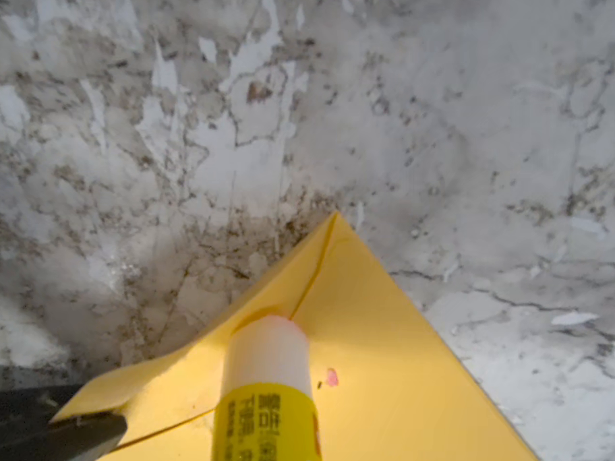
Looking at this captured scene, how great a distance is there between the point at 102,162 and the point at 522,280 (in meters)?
0.112

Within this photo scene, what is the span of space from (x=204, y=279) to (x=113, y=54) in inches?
2.11

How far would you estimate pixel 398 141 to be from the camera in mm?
112

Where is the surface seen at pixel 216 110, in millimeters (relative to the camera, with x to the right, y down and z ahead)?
(-21, -25, 104)

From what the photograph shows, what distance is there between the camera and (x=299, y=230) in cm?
11.6

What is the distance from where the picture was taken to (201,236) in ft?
0.370

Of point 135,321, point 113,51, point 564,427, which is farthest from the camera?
point 564,427

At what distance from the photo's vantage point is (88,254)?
0.362 feet

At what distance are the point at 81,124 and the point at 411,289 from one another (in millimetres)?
92

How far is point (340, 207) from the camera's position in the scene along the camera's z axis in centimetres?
11.5

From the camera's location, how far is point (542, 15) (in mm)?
107

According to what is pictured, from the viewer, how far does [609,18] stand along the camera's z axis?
0.110 metres

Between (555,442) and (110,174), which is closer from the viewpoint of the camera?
(110,174)

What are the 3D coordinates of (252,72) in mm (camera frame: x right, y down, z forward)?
(-13, -32, 102)

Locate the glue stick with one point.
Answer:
(266, 428)

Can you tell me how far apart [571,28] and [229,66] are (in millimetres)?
74

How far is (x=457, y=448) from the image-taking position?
0.437 feet

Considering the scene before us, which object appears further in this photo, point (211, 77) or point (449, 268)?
point (449, 268)
